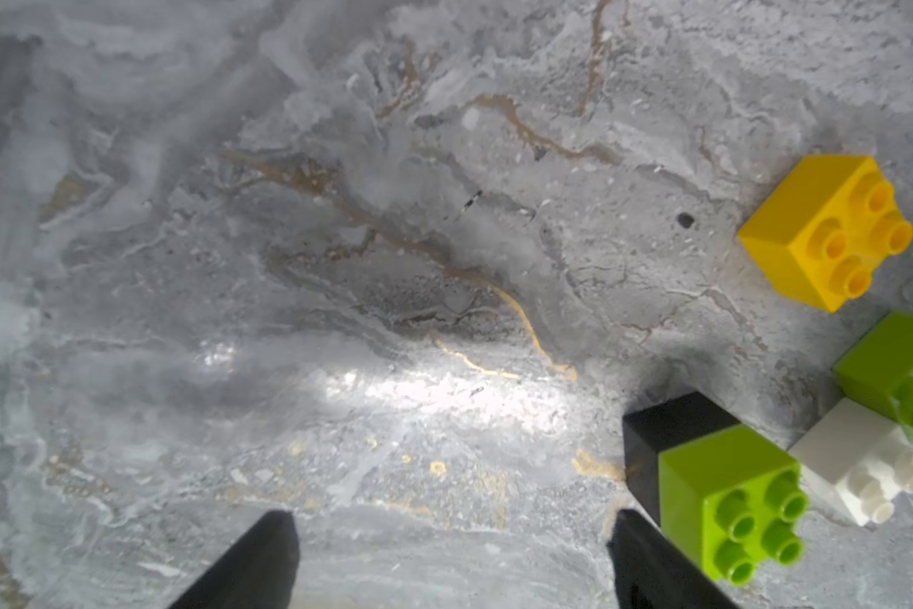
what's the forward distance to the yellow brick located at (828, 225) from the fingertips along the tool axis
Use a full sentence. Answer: Only counting the approach direction, the yellow brick located at (828, 225) is forward of the fingertip plane by 51 millimeters.
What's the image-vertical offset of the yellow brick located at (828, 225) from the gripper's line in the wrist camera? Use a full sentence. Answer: To bring the jaws onto the yellow brick located at (828, 225) vertically in the wrist view, the gripper should travel 54 millimeters up.
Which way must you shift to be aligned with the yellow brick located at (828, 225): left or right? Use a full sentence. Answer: The side of the gripper that the yellow brick located at (828, 225) is on is the right.
